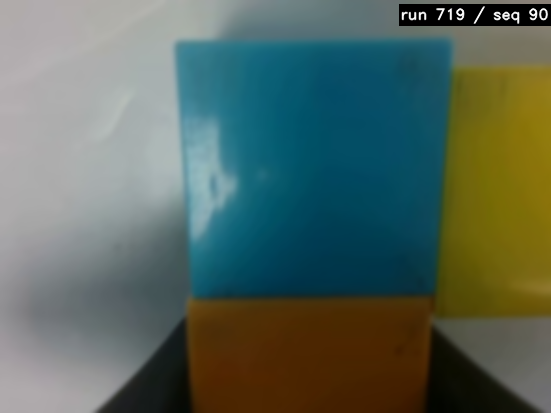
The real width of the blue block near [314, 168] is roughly 1.7 in.
